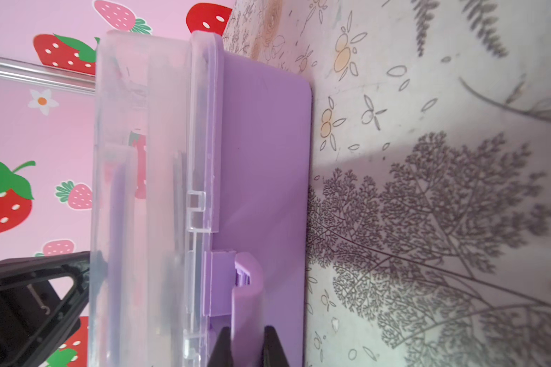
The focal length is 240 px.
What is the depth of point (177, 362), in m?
0.131
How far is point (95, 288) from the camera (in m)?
0.127
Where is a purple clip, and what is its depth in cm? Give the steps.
Pixel: (248, 291)
Edges: (231, 337), (263, 337)
Size in the image = 263 - 231 = 32 px
Actual size ≈ 1.0 cm
Distance from the camera = focal length × actual size / size in the image = 240 × 1.0 / 32 = 7.5 cm
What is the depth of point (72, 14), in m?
0.435
